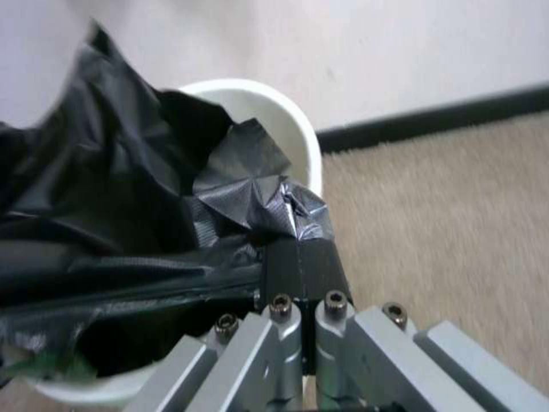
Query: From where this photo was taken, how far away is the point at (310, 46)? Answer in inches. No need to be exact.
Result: 20 in
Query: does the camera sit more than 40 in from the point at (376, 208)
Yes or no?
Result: no
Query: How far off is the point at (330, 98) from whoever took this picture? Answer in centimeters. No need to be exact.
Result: 56 cm
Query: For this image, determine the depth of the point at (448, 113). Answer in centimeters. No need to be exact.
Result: 59 cm
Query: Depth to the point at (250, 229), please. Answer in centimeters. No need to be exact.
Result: 13 cm
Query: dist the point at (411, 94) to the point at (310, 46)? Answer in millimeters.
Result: 227 mm
